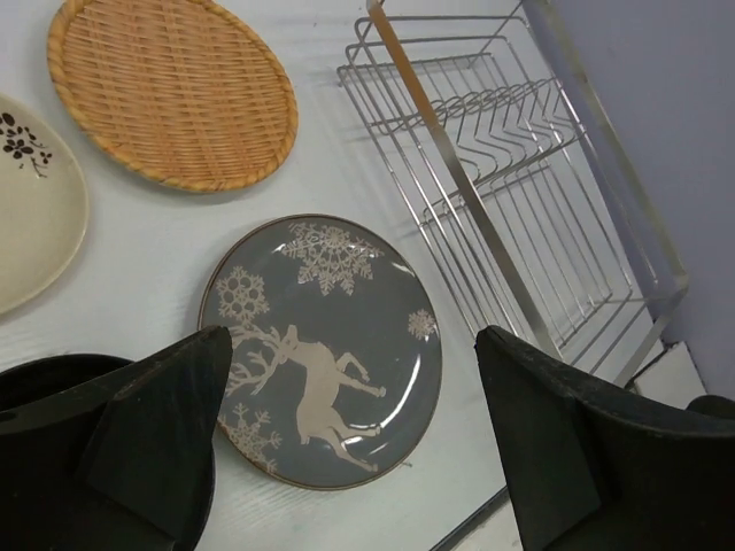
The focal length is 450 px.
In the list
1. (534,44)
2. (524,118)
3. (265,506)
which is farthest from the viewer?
(534,44)

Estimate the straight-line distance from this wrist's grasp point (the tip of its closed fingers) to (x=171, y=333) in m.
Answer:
0.200

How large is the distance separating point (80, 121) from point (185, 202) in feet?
0.264

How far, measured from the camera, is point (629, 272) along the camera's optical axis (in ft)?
2.298

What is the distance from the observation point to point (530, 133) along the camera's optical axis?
2.103 feet

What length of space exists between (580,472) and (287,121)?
364mm

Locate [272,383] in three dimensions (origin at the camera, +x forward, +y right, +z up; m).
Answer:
(0.323, -0.071, -0.073)

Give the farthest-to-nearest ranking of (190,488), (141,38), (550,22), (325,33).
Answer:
(550,22) > (325,33) > (141,38) > (190,488)

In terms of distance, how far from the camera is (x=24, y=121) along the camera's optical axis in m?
0.275

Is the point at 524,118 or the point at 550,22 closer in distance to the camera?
the point at 550,22

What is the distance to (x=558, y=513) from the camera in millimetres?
88

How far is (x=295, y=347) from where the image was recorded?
343 millimetres

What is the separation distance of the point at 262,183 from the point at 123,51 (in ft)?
0.439

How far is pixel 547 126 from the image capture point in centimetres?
67.5

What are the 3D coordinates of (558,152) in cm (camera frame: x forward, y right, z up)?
(67.5, 28.4, 19.6)

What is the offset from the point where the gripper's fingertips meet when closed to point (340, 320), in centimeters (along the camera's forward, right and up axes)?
(22.3, -1.9, -1.6)

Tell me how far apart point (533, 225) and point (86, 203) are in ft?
1.613

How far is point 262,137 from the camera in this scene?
369 mm

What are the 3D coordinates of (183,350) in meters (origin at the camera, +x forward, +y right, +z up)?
(0.117, -0.049, -0.018)

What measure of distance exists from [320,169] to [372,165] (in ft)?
0.204

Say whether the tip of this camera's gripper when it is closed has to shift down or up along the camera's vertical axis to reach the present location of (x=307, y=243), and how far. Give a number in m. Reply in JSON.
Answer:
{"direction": "up", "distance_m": 0.047}

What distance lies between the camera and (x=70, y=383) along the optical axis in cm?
25.4

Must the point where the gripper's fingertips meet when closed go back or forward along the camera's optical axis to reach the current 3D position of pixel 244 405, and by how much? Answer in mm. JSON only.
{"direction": "forward", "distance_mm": 153}

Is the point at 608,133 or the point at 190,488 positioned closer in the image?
the point at 190,488

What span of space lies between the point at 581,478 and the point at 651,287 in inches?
30.80

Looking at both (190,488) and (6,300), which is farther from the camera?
(6,300)

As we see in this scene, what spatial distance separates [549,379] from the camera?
0.094 m
